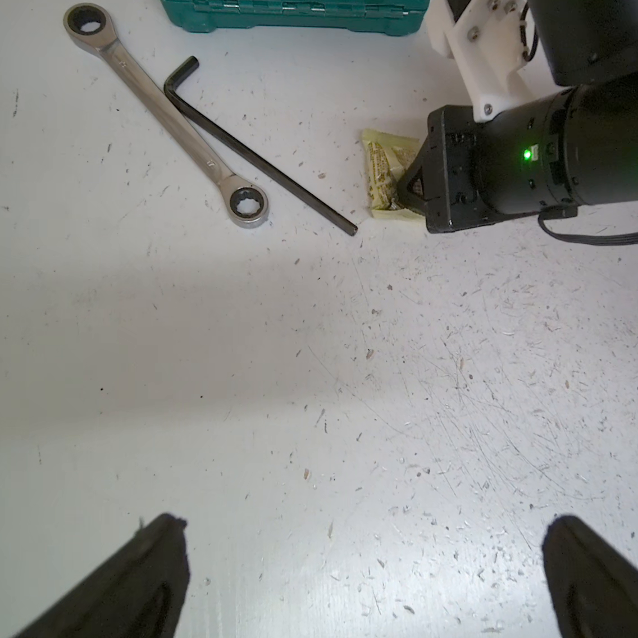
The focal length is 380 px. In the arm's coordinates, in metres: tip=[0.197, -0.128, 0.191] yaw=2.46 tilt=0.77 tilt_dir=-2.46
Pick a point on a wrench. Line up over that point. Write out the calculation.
Wrench: pixel (87, 21)
Going straight down, the gripper lands at: (320, 472)
Error right in the picture ~ -0.206 m
Error up in the picture ~ 0.340 m
Picture right, in the arm's axes = (cos(yaw), sin(yaw)) = (cos(2.46), sin(2.46)) = (-0.777, 0.630)
Picture up, in the arm's axes = (-sin(yaw), cos(yaw)) = (-0.630, -0.777)
Move = error right * picture right + error up * picture up = -0.206 * (-0.777, 0.630) + 0.340 * (-0.630, -0.777) = (-0.054, -0.394) m
Target = tip + move = (0.197, -0.128) + (-0.054, -0.394) = (0.143, -0.522) m
Distance to move = sqrt((-0.054)**2 + (-0.394)**2) = 0.398 m
Already lined up (within 0.02 m)? 0.398 >= 0.02, so no
